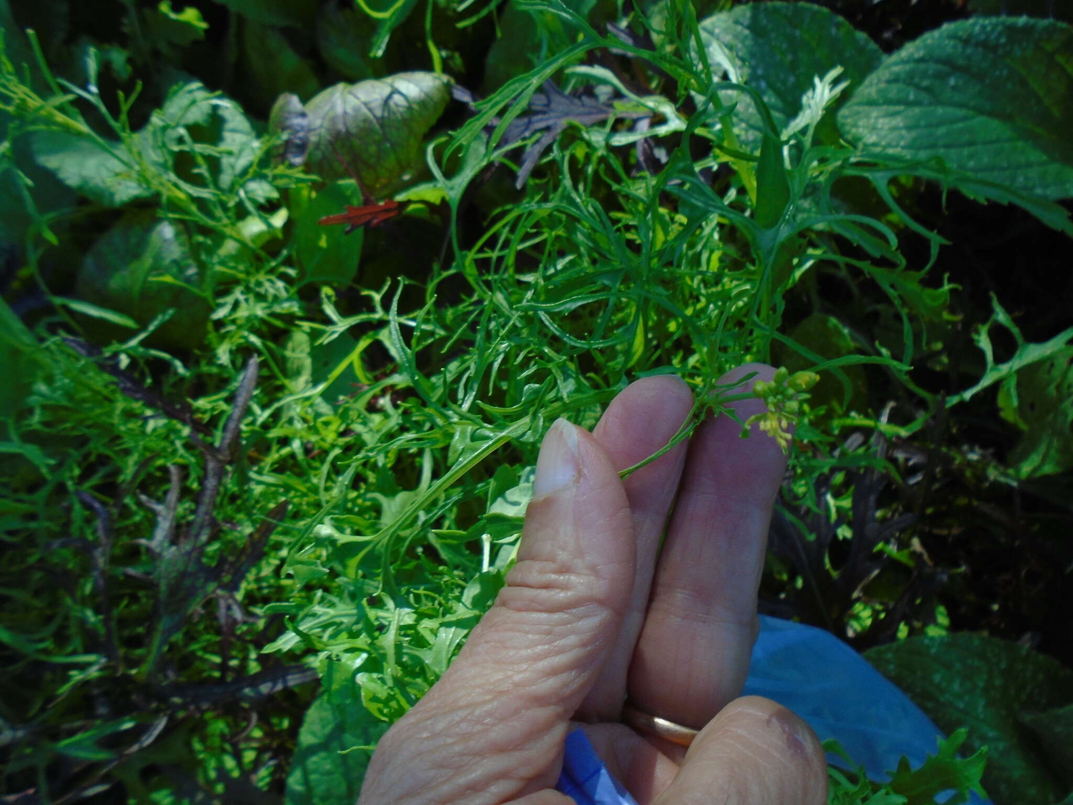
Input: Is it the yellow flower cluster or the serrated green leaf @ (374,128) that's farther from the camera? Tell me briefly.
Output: The serrated green leaf is farther.
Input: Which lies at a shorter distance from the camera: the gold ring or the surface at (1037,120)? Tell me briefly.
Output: The gold ring is the nearer one.
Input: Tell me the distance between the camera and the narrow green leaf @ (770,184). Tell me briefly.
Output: Approximately 0.194 metres.
